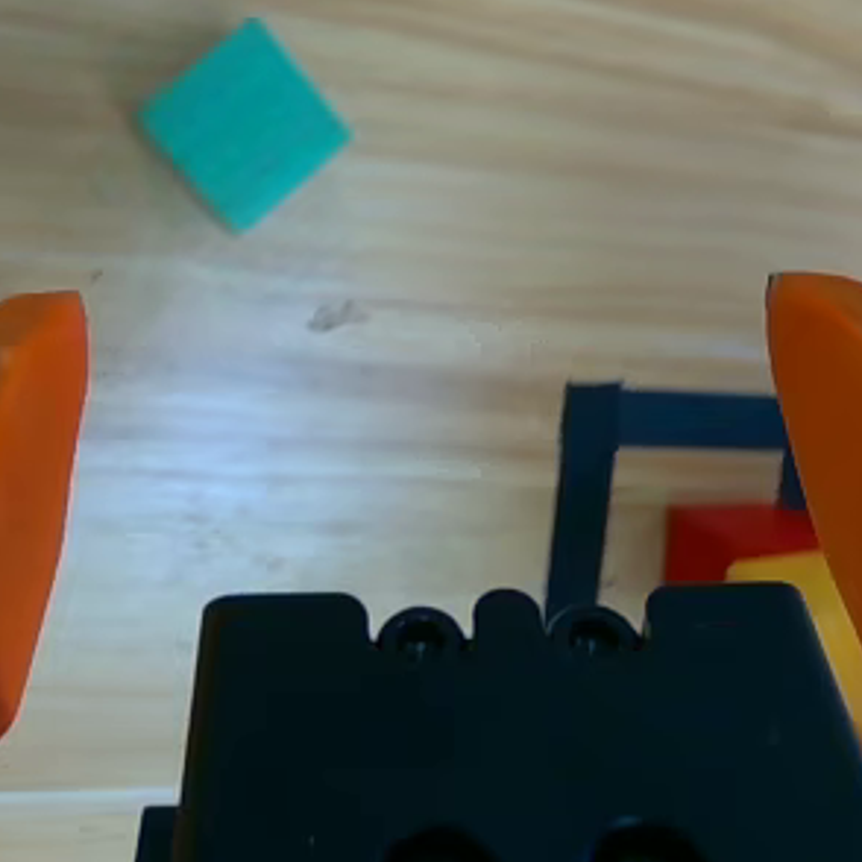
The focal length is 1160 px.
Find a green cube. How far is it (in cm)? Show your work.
Position in the image: (238, 121)
Endpoints: (192, 65), (295, 185)
Span in the image = √((295 − 192)² + (185 − 65)²) = 158 px
True span ≈ 4.0 cm
Depth = focal length × true span / span in the image = 1160 × 4.0 / 158 = 29.4 cm
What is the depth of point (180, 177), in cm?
33.2
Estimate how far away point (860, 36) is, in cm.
38.4
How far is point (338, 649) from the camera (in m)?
0.075
